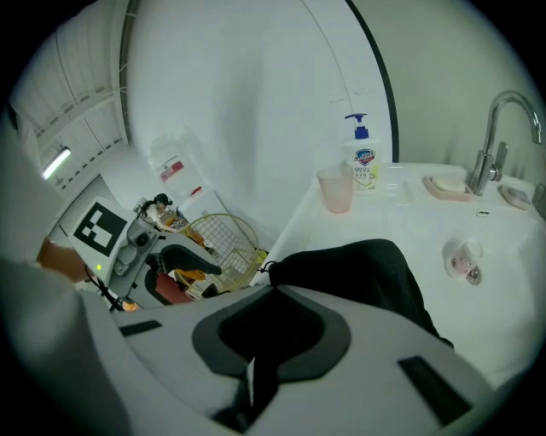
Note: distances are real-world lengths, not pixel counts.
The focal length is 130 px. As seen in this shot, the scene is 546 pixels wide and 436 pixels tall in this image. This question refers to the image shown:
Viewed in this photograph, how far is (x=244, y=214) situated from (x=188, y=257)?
0.757 meters

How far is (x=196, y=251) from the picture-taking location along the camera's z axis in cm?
18.0

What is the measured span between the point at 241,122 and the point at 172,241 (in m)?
0.506

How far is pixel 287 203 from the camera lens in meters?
0.621

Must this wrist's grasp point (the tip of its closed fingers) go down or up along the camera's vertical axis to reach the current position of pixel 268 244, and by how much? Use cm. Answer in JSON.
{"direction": "down", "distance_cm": 14.2}

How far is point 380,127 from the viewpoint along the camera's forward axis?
22.9 cm

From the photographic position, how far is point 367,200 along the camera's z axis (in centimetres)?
28.4

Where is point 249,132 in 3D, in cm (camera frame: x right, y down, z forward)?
(-9.9, -35.7, 45.1)

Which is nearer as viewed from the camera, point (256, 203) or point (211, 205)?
point (256, 203)

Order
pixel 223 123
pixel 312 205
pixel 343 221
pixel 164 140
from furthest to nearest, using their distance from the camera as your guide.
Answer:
pixel 164 140 → pixel 223 123 → pixel 312 205 → pixel 343 221

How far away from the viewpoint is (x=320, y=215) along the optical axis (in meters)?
0.309

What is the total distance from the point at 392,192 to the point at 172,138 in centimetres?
121.8

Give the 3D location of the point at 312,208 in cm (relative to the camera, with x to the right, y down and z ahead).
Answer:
(10.0, -3.5, 33.0)

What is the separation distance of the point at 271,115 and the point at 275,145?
10.7 centimetres

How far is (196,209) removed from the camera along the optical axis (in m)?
0.865

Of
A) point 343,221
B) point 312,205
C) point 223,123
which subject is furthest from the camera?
point 223,123

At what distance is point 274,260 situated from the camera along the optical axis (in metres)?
0.239

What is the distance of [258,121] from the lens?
399mm

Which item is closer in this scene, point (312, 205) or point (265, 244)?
point (312, 205)

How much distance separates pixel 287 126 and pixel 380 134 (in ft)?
0.923

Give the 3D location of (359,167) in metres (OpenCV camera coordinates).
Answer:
(0.199, -0.127, 0.258)

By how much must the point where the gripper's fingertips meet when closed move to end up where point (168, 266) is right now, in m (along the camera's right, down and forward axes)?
(-0.156, 0.016, 0.054)

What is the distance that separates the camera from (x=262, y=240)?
1068 mm

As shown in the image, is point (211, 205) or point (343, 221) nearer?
point (343, 221)

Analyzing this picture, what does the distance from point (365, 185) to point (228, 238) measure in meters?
0.994

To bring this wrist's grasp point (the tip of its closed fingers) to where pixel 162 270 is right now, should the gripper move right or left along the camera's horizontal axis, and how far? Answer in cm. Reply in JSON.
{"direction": "left", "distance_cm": 16.2}

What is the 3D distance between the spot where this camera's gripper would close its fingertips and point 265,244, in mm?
1004
